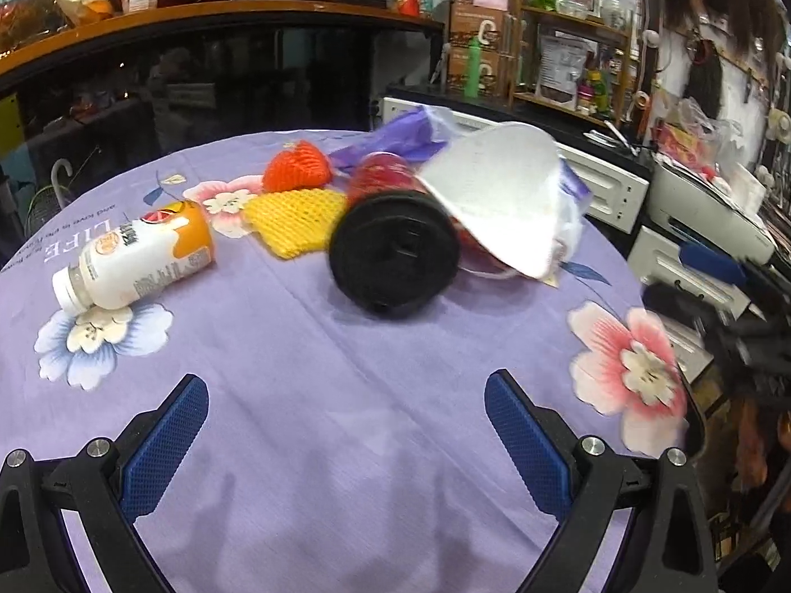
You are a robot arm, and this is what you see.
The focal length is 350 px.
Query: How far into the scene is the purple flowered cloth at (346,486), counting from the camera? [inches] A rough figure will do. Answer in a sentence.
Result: The purple flowered cloth at (346,486) has a depth from the camera of 6 inches.
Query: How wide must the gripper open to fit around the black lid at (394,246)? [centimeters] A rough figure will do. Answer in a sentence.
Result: For the black lid at (394,246), the width is 8 centimeters.
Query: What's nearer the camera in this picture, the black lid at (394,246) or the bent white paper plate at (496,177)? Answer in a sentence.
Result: Measured from the camera, the closer of the black lid at (394,246) and the bent white paper plate at (496,177) is the black lid.
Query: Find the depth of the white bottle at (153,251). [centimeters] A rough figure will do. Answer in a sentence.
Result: The white bottle at (153,251) has a depth from the camera of 23 centimeters.
